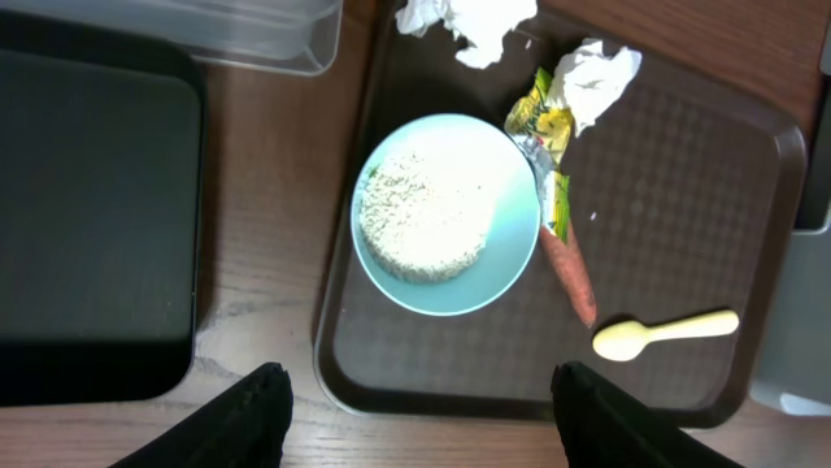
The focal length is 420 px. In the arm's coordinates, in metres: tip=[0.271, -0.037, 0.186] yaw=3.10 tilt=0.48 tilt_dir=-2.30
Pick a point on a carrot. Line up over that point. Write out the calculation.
Carrot: at (564, 254)
Spot straight below the gripper: (324, 259)
Error right in the image ~ 0.167 m
Error up in the image ~ 0.002 m
Image right, in the arm's axes = (cos(yaw), sin(yaw)) = (cos(3.10), sin(3.10)) = (-0.999, 0.042)
Image up, in the arm's axes = (-sin(yaw), cos(yaw)) = (-0.042, -0.999)
Move = error right * image right + error up * image up = 0.167 * (-0.999, 0.042) + 0.002 * (-0.042, -0.999) = (-0.167, 0.005) m
New position = tip + move = (0.271, -0.037) + (-0.167, 0.005) = (0.104, -0.032) m
Distance to move = sqrt((-0.167)**2 + 0.005**2) = 0.167 m
Lined up before the move (within 0.02 m)? 0.167 >= 0.02, so no
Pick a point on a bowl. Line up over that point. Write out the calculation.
Bowl: at (455, 131)
Spot straight below the gripper: (324, 259)
Error right in the image ~ 0.076 m
Error up in the image ~ 0.082 m
Image right, in the arm's axes = (cos(yaw), sin(yaw)) = (cos(3.10), sin(3.10)) = (-0.999, 0.042)
Image up, in the arm's axes = (-sin(yaw), cos(yaw)) = (-0.042, -0.999)
Move = error right * image right + error up * image up = 0.076 * (-0.999, 0.042) + 0.082 * (-0.042, -0.999) = (-0.079, -0.079) m
New position = tip + move = (0.271, -0.037) + (-0.079, -0.079) = (0.192, -0.116) m
Distance to move = sqrt((-0.079)**2 + (-0.079)**2) = 0.112 m
Lined up before the move (within 0.02 m)? 0.112 >= 0.02, so no
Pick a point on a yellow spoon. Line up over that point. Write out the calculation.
Yellow spoon: at (621, 339)
Spot straight below the gripper: (324, 259)
Error right in the image ~ 0.239 m
Error up in the image ~ -0.074 m
Image right, in the arm's axes = (cos(yaw), sin(yaw)) = (cos(3.10), sin(3.10)) = (-0.999, 0.042)
Image up, in the arm's axes = (-sin(yaw), cos(yaw)) = (-0.042, -0.999)
Move = error right * image right + error up * image up = 0.239 * (-0.999, 0.042) + (-0.074) * (-0.042, -0.999) = (-0.236, 0.084) m
New position = tip + move = (0.271, -0.037) + (-0.236, 0.084) = (0.035, 0.047) m
Distance to move = sqrt((-0.236)**2 + 0.084**2) = 0.251 m
Lined up before the move (within 0.02 m)? 0.251 >= 0.02, so no
